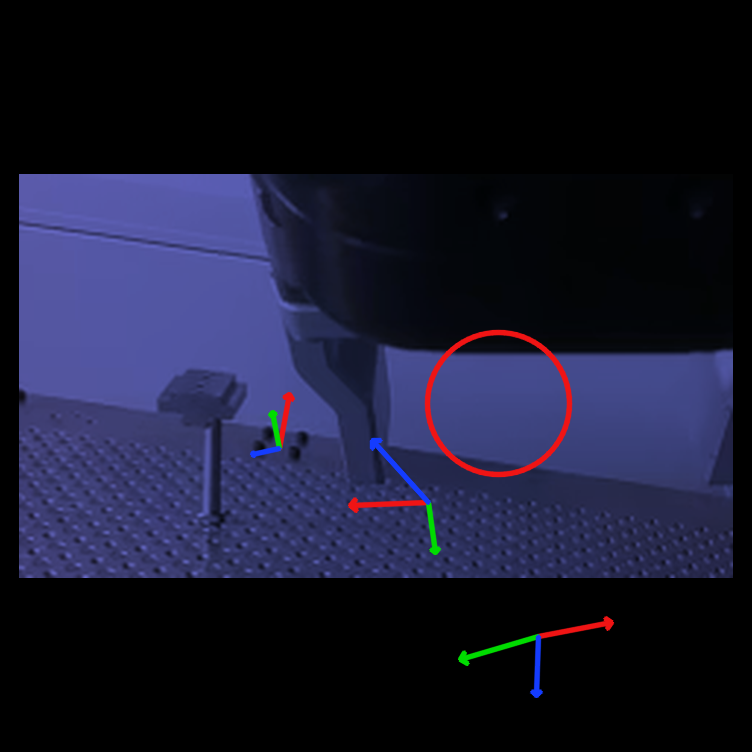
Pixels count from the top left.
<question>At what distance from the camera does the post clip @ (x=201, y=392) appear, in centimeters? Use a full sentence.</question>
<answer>The camera sees the post clip @ (x=201, y=392) at a depth of 55.7 centimetres.</answer>
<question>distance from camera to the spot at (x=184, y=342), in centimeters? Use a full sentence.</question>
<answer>The camera sees the spot at (x=184, y=342) at a depth of 127.0 centimetres.</answer>
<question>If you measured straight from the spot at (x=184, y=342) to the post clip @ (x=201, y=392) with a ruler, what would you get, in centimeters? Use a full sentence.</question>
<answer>The spot at (x=184, y=342) and the post clip @ (x=201, y=392) are 73.2 centimetres apart.</answer>
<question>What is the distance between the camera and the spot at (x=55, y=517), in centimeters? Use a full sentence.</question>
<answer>Measured from the camera, the spot at (x=55, y=517) is 62.5 centimetres away.</answer>
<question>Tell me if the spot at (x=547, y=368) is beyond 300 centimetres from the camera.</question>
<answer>No.</answer>
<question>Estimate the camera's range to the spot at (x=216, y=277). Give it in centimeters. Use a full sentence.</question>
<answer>The spot at (x=216, y=277) has a depth from the camera of 123.0 centimetres.</answer>
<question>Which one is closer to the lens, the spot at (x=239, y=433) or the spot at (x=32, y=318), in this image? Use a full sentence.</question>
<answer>In this photo, of the spot at (x=239, y=433) and the spot at (x=32, y=318), the one closer to the camera is the spot at (x=239, y=433).</answer>
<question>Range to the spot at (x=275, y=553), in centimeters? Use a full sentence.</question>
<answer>The spot at (x=275, y=553) appears at a camera distance of 60.9 centimetres.</answer>
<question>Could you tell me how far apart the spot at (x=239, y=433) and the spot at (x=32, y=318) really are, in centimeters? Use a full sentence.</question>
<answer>Measured in 3D, the distance from the spot at (x=239, y=433) to the spot at (x=32, y=318) is 63.3 centimetres.</answer>
